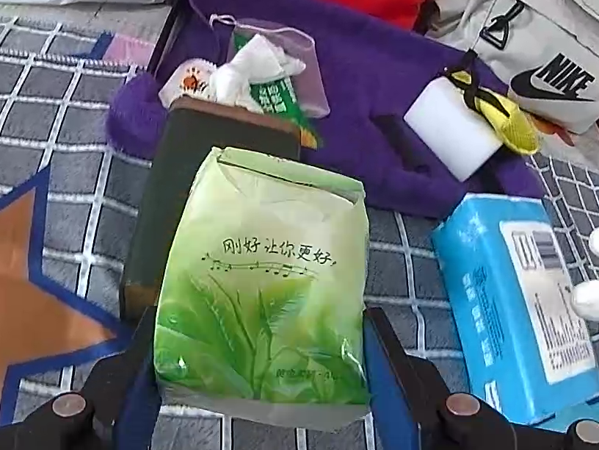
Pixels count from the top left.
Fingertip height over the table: 115 millimetres
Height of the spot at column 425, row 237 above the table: 0 millimetres
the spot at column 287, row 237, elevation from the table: 138 millimetres
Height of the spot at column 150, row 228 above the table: 57 millimetres
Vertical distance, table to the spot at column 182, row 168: 58 millimetres
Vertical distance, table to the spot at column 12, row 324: 0 millimetres
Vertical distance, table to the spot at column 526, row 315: 56 millimetres
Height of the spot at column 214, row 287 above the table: 139 millimetres
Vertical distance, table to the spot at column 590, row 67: 99 millimetres
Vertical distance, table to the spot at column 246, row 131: 59 millimetres
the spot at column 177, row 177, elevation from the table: 58 millimetres
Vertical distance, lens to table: 238 millimetres
